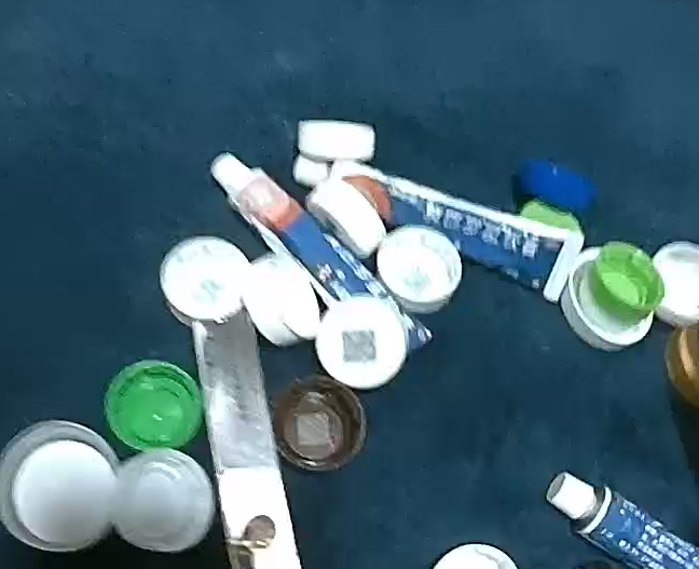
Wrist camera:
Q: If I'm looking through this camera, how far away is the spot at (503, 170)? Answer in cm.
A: 27.4
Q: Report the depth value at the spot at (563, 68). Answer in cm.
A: 31.2
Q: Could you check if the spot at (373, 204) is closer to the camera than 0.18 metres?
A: Nope
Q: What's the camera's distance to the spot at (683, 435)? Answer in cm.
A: 22.9
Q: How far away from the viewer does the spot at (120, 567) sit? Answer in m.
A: 0.176
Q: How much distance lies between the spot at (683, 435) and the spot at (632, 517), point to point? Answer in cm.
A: 4.8
